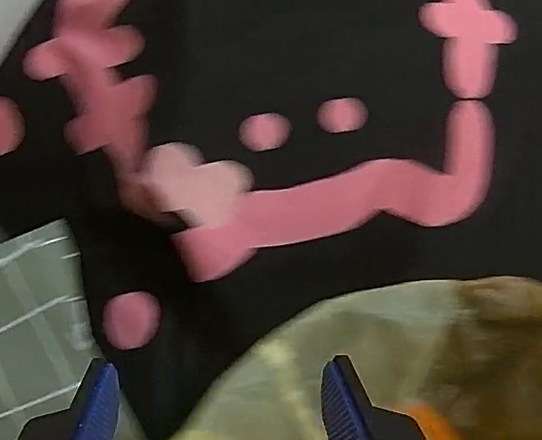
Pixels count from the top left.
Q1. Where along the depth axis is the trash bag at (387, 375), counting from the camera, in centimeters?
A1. 22.5

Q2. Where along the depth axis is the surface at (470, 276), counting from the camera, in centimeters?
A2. 33.6

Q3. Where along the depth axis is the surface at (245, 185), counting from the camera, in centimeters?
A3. 28.3

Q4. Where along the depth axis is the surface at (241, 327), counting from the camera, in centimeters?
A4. 30.4

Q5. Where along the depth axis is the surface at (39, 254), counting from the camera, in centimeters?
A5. 27.6

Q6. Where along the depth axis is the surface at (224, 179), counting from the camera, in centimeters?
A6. 27.9

